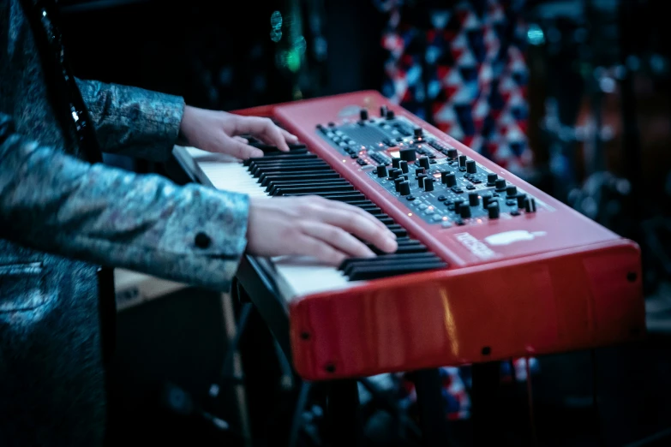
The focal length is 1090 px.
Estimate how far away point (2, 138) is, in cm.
111.0
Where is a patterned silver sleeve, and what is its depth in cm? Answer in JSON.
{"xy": [133, 119], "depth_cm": 154.5}
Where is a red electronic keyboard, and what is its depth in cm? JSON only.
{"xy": [446, 249], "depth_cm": 113.7}
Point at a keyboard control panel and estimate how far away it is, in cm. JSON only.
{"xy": [428, 170], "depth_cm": 136.1}
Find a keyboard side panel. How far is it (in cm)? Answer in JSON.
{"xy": [472, 314], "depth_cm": 110.5}
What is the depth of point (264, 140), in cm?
158.7
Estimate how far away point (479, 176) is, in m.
1.32
